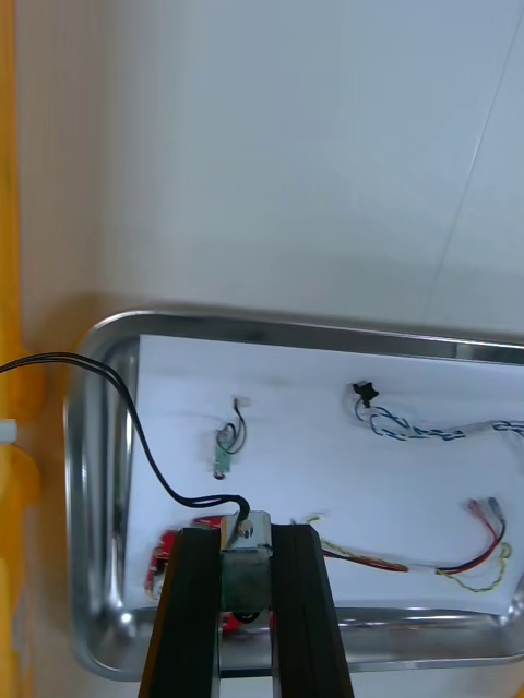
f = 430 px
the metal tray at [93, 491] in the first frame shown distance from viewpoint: 0.229 meters
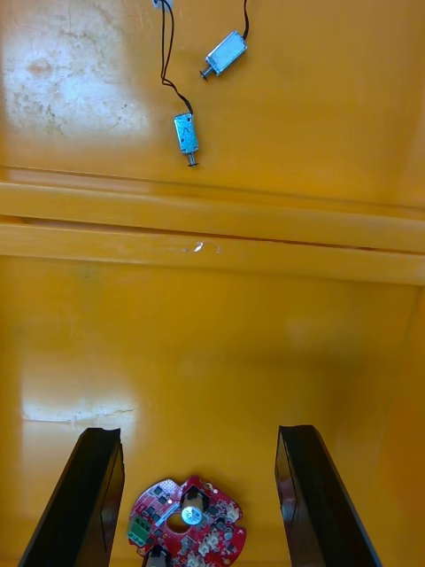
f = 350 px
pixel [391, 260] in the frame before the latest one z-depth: 0.221 meters
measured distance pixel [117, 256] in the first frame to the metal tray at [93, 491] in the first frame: 0.125 meters
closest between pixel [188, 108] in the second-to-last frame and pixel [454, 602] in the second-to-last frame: pixel [188, 108] in the second-to-last frame
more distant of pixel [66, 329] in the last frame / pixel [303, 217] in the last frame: pixel [66, 329] in the last frame
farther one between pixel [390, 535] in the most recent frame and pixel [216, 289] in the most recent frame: pixel [390, 535] in the most recent frame
